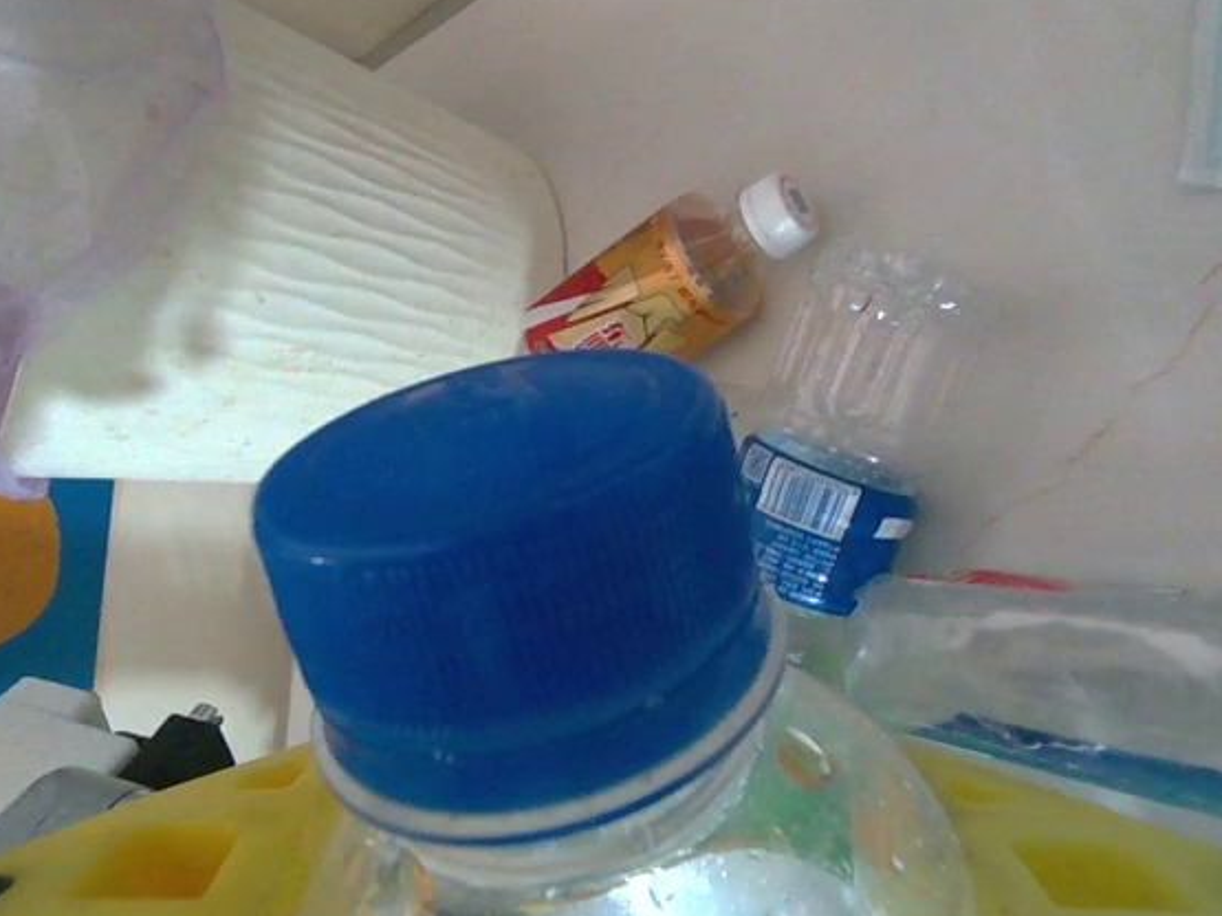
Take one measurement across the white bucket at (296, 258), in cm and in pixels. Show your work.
True size ≈ 21.9 cm
Edges: (211, 479), (410, 92)
Apparent size = √((410 − 211)² + (479 − 92)²) = 435 px
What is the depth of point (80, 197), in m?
0.298
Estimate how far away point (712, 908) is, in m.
0.061
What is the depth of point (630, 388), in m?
0.071
